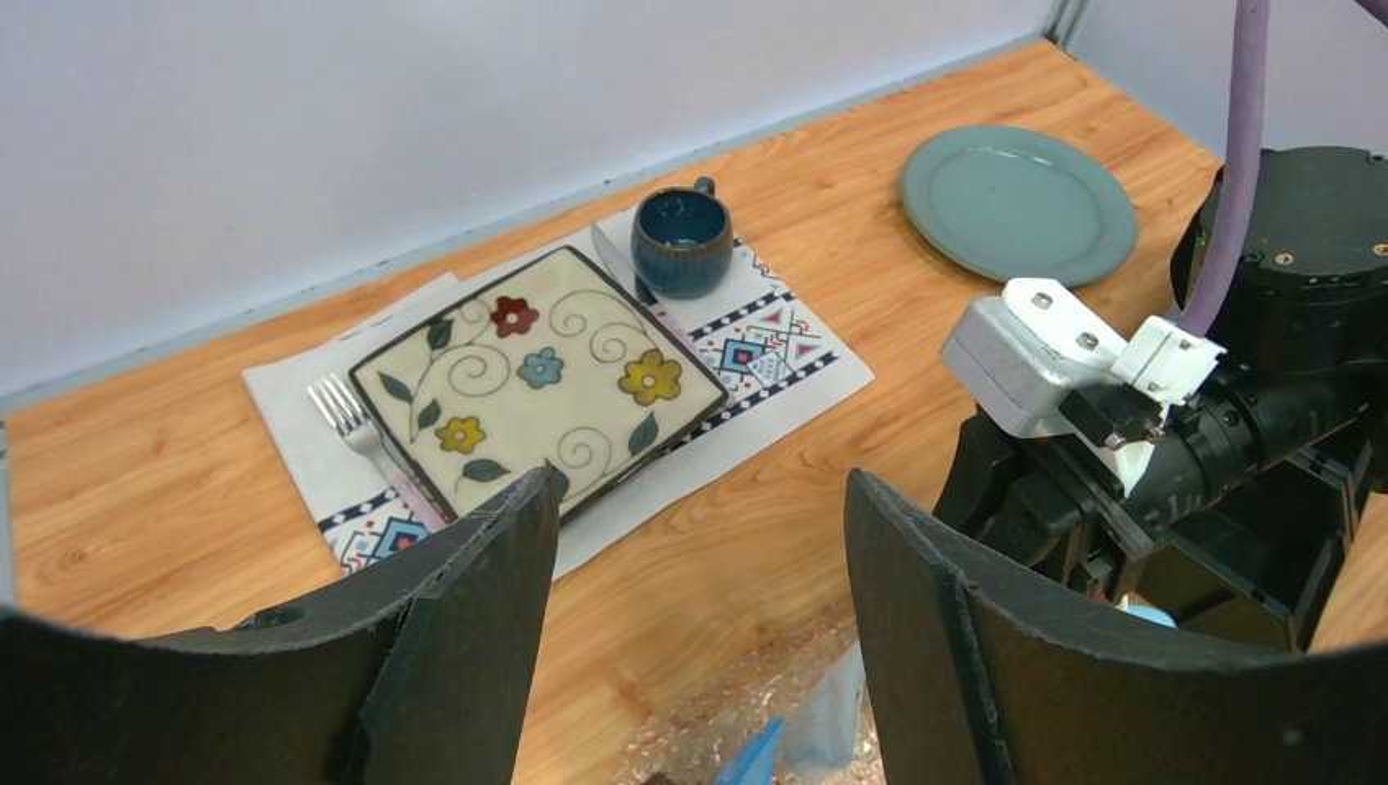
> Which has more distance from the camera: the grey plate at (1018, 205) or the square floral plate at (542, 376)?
The grey plate lies farther out.
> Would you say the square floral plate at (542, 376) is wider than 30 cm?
nope
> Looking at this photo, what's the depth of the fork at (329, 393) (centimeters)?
Approximately 53.9 cm.
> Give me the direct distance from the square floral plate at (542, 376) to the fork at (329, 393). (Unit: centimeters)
It comes to 16.2 cm.
